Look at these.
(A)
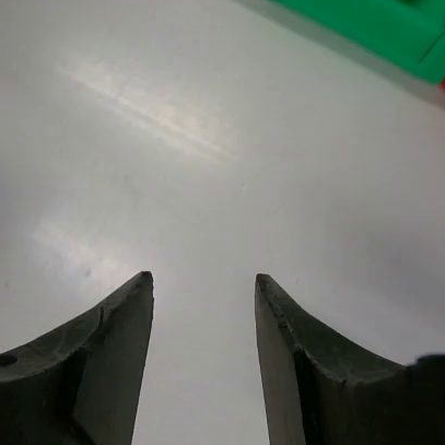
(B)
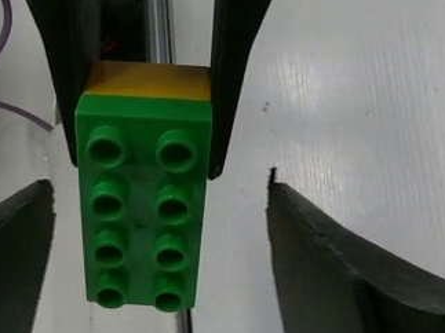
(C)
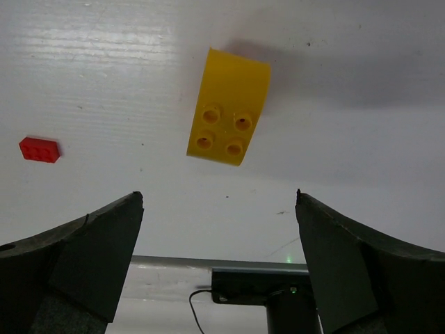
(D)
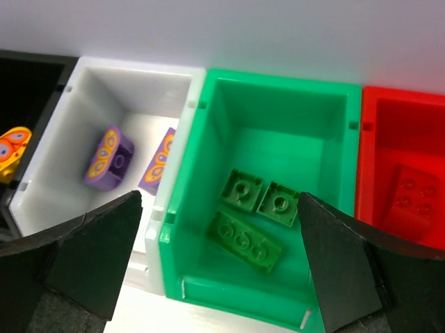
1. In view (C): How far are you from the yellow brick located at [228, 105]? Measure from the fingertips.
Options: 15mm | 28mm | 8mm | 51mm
51mm
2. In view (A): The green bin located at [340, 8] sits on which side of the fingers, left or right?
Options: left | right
right
